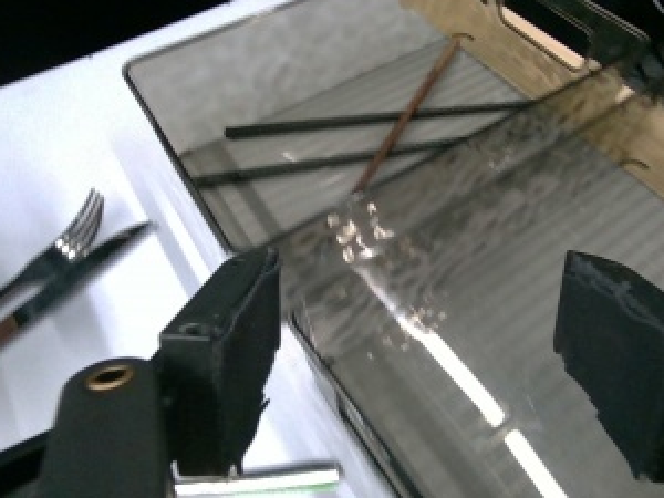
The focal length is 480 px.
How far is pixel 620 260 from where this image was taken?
266 mm

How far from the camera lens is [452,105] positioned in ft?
1.132

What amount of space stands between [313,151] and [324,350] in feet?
0.491

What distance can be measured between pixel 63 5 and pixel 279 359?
0.380 meters

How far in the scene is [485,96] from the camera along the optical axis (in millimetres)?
347

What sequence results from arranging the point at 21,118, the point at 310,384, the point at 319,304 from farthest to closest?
the point at 21,118 > the point at 310,384 > the point at 319,304

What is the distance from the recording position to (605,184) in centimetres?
29.6

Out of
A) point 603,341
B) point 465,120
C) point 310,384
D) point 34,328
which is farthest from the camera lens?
point 465,120

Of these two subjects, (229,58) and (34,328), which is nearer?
(34,328)

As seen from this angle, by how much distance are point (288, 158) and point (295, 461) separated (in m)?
0.191

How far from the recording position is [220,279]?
0.086m

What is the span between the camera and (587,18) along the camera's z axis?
282 millimetres

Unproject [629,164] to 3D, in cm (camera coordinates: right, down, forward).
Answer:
(19.5, -5.5, 29.8)

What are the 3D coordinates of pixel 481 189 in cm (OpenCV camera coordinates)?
(6.8, -2.7, 21.4)

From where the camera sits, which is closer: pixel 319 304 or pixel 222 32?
pixel 319 304

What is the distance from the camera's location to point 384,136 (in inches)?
13.14

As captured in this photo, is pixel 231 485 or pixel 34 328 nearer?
pixel 231 485

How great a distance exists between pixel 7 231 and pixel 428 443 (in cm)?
28.4

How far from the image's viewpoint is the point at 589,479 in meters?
0.209

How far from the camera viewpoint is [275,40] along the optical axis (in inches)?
12.38

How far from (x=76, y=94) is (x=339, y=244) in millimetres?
280

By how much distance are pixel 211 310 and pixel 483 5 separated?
36.9 centimetres

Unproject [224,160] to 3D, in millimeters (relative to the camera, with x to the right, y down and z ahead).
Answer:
(-72, -60, 334)
